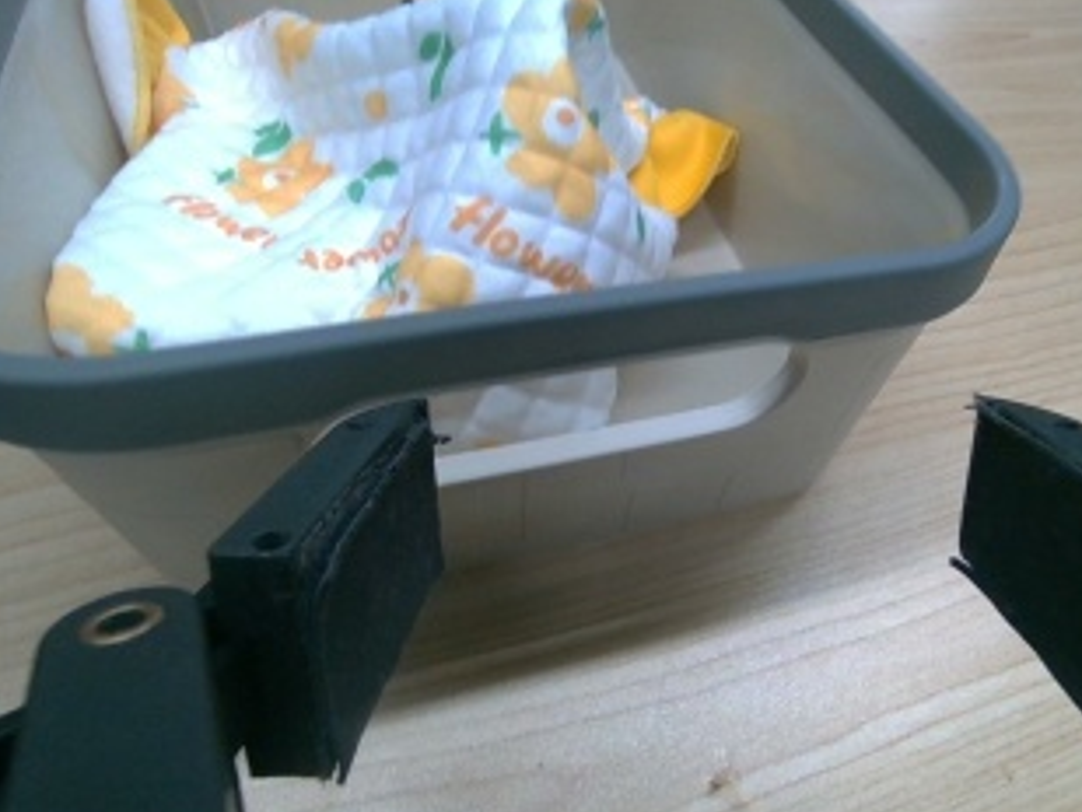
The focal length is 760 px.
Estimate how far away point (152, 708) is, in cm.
5.3
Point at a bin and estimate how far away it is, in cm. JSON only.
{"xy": [842, 239], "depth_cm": 20.1}
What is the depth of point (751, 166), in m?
0.240
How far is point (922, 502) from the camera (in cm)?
20.7
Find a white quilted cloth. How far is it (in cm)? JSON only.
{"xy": [379, 176], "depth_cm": 17.7}
